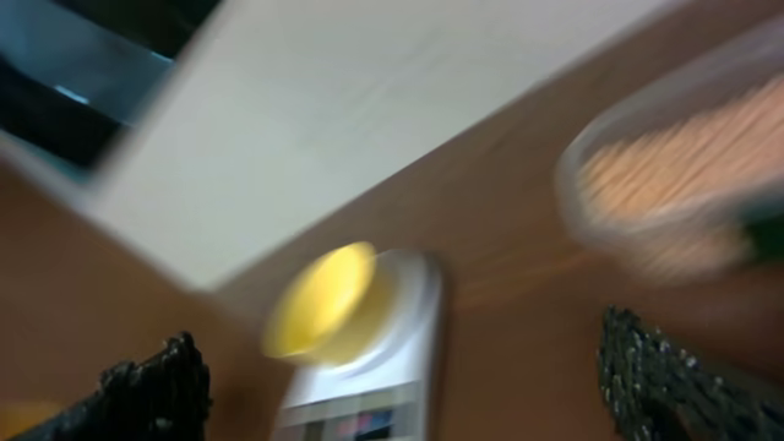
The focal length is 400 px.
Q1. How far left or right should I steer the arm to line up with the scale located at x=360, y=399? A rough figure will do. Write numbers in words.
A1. Left by two centimetres

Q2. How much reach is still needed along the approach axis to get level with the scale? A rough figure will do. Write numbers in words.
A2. Sixteen centimetres

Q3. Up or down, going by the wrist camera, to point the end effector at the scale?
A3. Down

